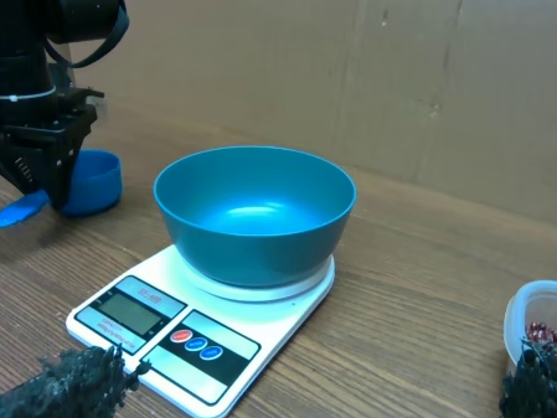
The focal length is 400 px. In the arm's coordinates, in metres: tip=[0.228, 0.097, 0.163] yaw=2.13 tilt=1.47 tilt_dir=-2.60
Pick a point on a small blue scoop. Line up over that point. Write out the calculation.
Small blue scoop: at (96, 180)
Going straight down, the gripper lands: below the image
Offset right in the image ≈ -0.230 m
Offset up in the image ≈ 0.333 m
Image right, in the arm's axes = (cos(yaw), sin(yaw)) = (cos(2.13), sin(2.13)) = (-0.531, 0.848)
Image up, in the arm's axes = (-sin(yaw), cos(yaw)) = (-0.848, -0.531)
Move = offset right * image right + offset up * image up = -0.230 * (-0.531, 0.848) + 0.333 * (-0.848, -0.531) = (-0.160, -0.372) m
Goal = tip + move = (0.228, 0.097) + (-0.160, -0.372) = (0.068, -0.275) m
Length of the move = sqrt((-0.160)^2 + (-0.372)^2) = 0.405 m
Already lined up (within 0.02 m)? 0.405 >= 0.02, so no
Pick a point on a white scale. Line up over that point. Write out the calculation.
White scale: at (209, 329)
Going straight down, the gripper lands: below the image
Offset right in the image ≈ -0.067 m
Offset up in the image ≈ 0.156 m
Image right, in the arm's axes = (cos(yaw), sin(yaw)) = (cos(2.13), sin(2.13)) = (-0.531, 0.848)
Image up, in the arm's axes = (-sin(yaw), cos(yaw)) = (-0.848, -0.531)
Move = offset right * image right + offset up * image up = -0.067 * (-0.531, 0.848) + 0.156 * (-0.848, -0.531) = (-0.097, -0.140) m
Goal = tip + move = (0.228, 0.097) + (-0.097, -0.140) = (0.131, -0.043) m
Length of the move = sqrt((-0.097)^2 + (-0.140)^2) = 0.170 m
Already lined up (within 0.02 m)? 0.170 >= 0.02, so no
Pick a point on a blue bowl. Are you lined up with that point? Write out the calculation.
Blue bowl: at (256, 200)
Going straight down, the gripper lands: below the image
Offset right in the image ≈ -0.054 m
Offset up in the image ≈ 0.310 m
Image right, in the arm's axes = (cos(yaw), sin(yaw)) = (cos(2.13), sin(2.13)) = (-0.531, 0.848)
Image up, in the arm's axes = (-sin(yaw), cos(yaw)) = (-0.848, -0.531)
Move = offset right * image right + offset up * image up = -0.054 * (-0.531, 0.848) + 0.310 * (-0.848, -0.531) = (-0.234, -0.210) m
Goal = tip + move = (0.228, 0.097) + (-0.234, -0.210) = (-0.006, -0.113) m
Length of the move = sqrt((-0.234)^2 + (-0.210)^2) = 0.314 m
Lined up (within 0.02 m)? 0.314 >= 0.02, so no
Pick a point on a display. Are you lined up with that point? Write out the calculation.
Display: at (132, 315)
Going straight down, the gripper lands: below the image
Offset right in the image ≈ -0.128 m
Offset up in the image ≈ 0.166 m
Image right, in the arm's axes = (cos(yaw), sin(yaw)) = (cos(2.13), sin(2.13)) = (-0.531, 0.848)
Image up, in the arm's axes = (-sin(yaw), cos(yaw)) = (-0.848, -0.531)
Move = offset right * image right + offset up * image up = -0.128 * (-0.531, 0.848) + 0.166 * (-0.848, -0.531) = (-0.073, -0.197) m
Goal = tip + move = (0.228, 0.097) + (-0.073, -0.197) = (0.155, -0.100) m
Length of the move = sqrt((-0.073)^2 + (-0.197)^2) = 0.210 m
Lined up (within 0.02 m)? 0.210 >= 0.02, so no
